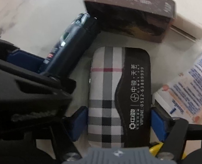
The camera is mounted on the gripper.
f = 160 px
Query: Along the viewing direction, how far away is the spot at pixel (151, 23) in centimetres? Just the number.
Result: 14.3
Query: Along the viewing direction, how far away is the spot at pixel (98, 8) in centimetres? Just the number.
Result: 14.6
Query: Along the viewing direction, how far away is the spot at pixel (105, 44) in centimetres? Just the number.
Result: 18.9
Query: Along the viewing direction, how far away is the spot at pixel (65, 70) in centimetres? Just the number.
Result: 15.4
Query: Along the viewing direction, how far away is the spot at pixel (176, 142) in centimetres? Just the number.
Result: 6.6
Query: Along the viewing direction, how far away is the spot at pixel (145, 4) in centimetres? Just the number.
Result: 13.0
